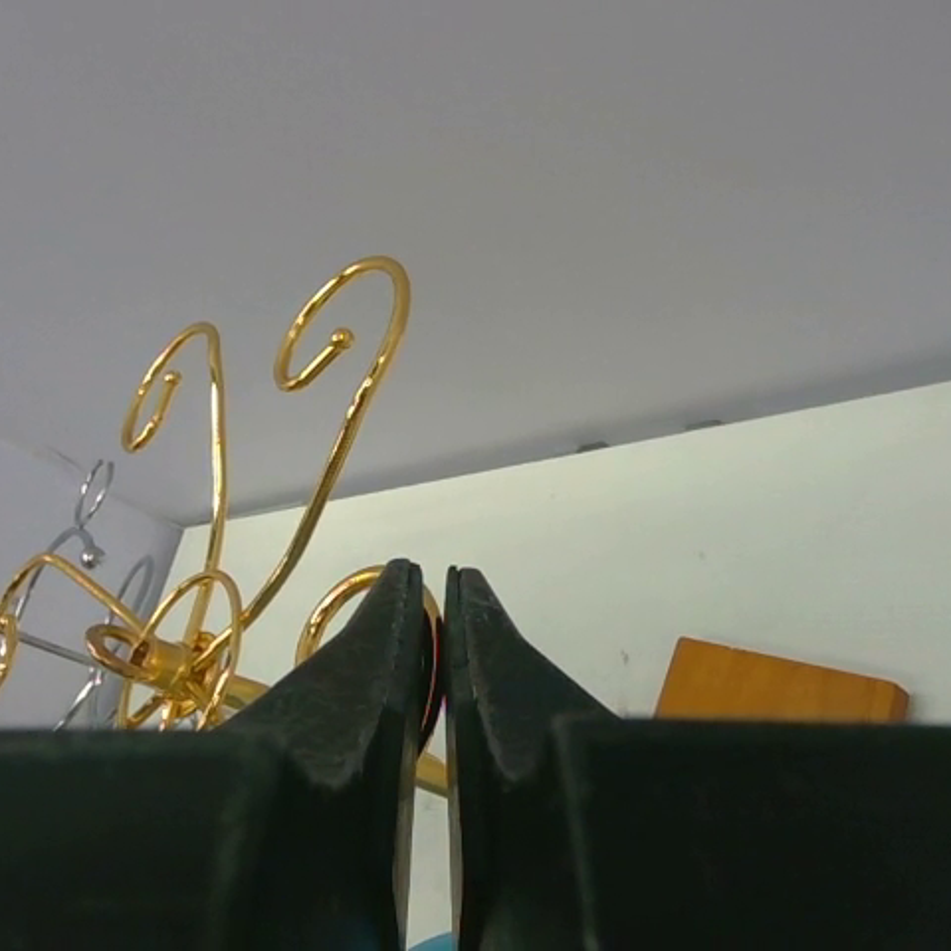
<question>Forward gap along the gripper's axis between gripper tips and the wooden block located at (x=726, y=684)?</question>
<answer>Something like 124 mm.</answer>
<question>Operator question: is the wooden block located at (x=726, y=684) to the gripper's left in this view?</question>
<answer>Nope.</answer>
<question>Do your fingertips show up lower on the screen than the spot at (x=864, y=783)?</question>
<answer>Nope.</answer>
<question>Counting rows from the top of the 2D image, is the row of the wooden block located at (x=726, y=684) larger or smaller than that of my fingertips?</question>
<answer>The row number is larger for the wooden block located at (x=726, y=684).</answer>
